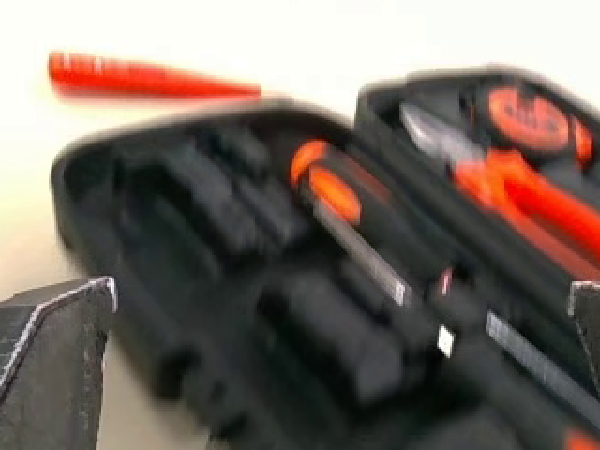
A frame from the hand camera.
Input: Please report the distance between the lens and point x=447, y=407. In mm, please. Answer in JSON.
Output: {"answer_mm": 234}
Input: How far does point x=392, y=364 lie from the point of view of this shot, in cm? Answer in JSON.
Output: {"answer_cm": 23.3}
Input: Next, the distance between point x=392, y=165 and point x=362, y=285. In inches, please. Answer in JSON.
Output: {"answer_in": 3.0}
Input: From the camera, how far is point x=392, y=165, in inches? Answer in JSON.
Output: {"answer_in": 12.6}
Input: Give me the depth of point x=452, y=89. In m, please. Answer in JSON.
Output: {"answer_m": 0.398}
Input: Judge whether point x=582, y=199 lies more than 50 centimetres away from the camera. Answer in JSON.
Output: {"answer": false}
